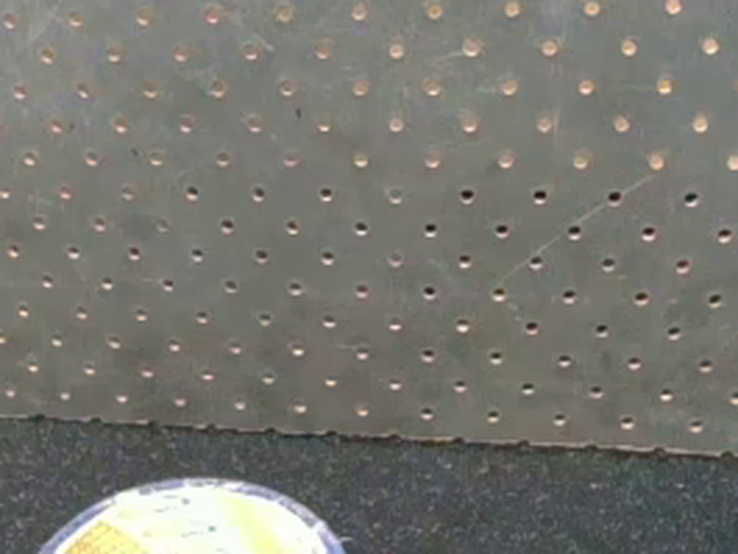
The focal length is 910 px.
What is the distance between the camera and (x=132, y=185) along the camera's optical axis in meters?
0.346

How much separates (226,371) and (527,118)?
154 millimetres

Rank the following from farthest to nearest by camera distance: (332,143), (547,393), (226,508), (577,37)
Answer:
1. (547,393)
2. (332,143)
3. (577,37)
4. (226,508)

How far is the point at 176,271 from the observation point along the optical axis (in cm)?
35.7

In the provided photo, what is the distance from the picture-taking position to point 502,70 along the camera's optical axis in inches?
12.52

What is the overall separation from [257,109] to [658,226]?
0.148 metres

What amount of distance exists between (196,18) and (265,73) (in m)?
0.031

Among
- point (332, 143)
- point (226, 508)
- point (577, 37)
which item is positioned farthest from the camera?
point (332, 143)

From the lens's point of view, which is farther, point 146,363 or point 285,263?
point 146,363

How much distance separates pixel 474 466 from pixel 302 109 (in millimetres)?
153

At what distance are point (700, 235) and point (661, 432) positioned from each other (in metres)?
0.081

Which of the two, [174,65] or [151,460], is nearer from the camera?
[174,65]

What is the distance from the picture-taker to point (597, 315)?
345mm

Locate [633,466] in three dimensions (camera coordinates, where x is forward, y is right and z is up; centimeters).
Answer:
(35.9, 10.2, -7.4)

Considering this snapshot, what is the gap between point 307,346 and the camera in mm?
363

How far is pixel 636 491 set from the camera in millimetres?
346

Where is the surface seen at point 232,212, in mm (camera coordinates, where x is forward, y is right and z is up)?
(346, -52, 24)

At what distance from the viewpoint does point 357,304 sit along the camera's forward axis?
0.355 meters

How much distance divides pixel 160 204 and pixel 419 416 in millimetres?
133

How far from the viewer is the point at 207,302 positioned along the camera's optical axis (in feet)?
1.184

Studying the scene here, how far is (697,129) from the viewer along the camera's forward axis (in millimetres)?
319

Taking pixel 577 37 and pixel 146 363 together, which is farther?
pixel 146 363

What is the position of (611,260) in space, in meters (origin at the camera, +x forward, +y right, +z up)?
(0.338, 0.087, 0.006)
